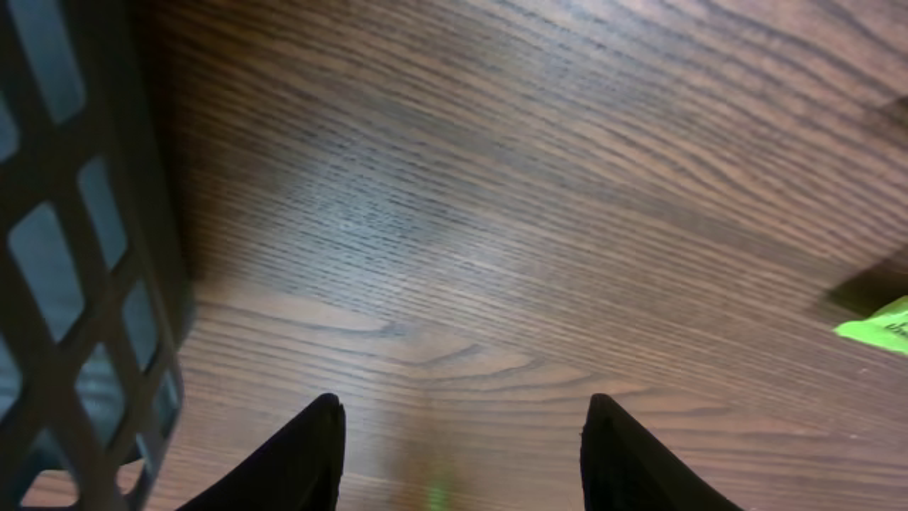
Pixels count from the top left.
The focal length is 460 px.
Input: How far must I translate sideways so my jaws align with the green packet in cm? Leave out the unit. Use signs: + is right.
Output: 17.1
